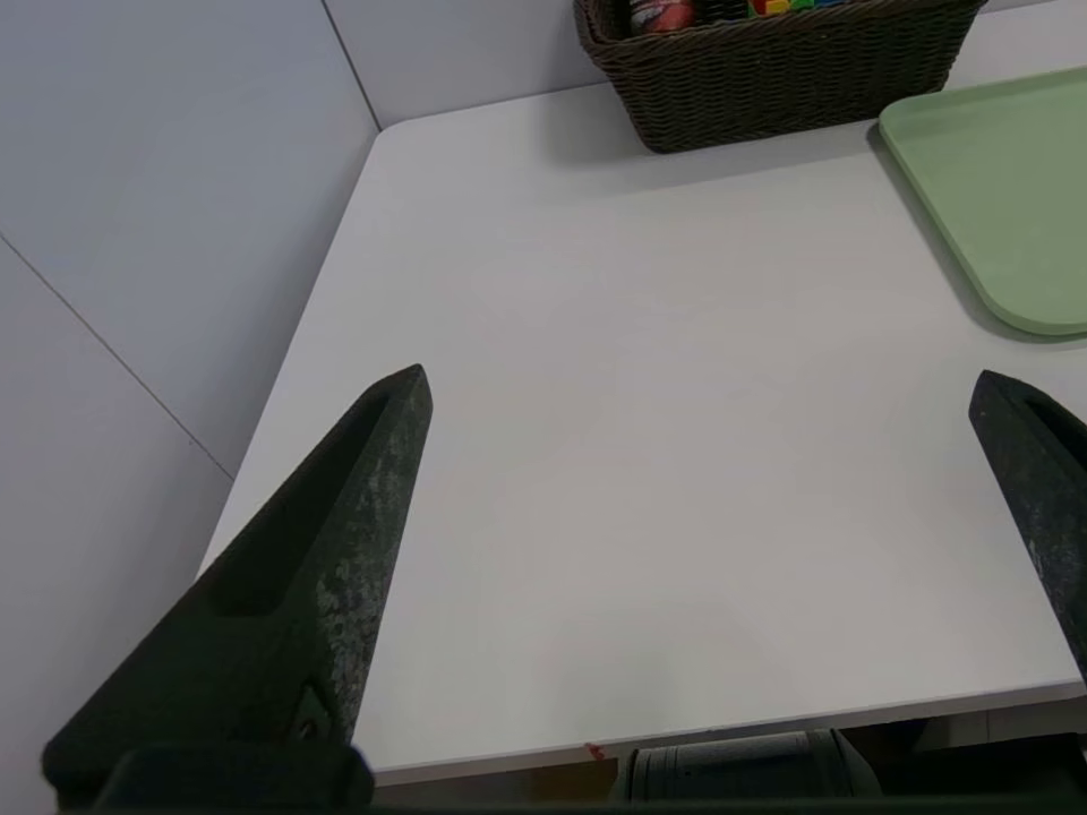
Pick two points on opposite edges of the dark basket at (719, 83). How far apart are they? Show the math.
True size ≈ 25.0 cm
Edges: (608, 76), (947, 76)
Size in the image = 947 - 608 = 339 px
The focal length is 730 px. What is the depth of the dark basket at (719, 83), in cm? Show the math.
Depth = focal length * true size / size in the image = 730 * 25.0 / 339 = 53.8 cm
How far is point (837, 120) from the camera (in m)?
0.560
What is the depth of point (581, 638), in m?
0.306
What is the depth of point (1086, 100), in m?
0.527
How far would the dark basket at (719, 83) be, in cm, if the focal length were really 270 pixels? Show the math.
Depth = focal length * true size / size in the image = 270 * 25.0 / 339 = 19.9 cm
